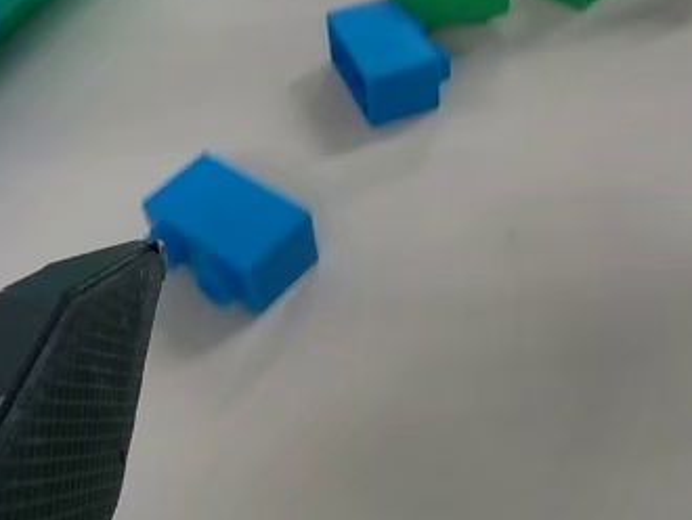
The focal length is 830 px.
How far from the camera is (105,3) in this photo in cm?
26.0

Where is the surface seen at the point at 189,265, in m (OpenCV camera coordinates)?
(-0.033, 0.001, 0.180)

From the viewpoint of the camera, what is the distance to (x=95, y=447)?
81 millimetres

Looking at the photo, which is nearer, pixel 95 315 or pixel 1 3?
pixel 95 315

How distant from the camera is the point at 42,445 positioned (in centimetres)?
6.9

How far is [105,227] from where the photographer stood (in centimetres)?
19.8

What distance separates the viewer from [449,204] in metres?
0.192

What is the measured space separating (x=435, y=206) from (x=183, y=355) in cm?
6.6

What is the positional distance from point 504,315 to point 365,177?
5.3 centimetres

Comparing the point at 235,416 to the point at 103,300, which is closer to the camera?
the point at 103,300

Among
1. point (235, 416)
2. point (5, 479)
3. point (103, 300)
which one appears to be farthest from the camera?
point (235, 416)

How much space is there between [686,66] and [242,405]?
14.6 centimetres

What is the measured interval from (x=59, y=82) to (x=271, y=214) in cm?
10.1

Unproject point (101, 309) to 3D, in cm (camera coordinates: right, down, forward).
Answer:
(-2.4, 0.5, 8.3)

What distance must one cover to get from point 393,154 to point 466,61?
41 millimetres

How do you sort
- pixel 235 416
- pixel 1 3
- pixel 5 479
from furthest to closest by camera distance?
1. pixel 1 3
2. pixel 235 416
3. pixel 5 479

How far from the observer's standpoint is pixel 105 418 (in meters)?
0.085

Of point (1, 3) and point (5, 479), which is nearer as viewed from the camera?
point (5, 479)

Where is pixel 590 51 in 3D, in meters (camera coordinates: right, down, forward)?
(0.067, -0.058, 0.222)

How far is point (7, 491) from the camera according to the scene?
6.4cm

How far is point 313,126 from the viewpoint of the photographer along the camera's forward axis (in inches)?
8.45

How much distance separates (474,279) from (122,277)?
0.100 meters

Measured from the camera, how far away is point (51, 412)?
0.233 feet
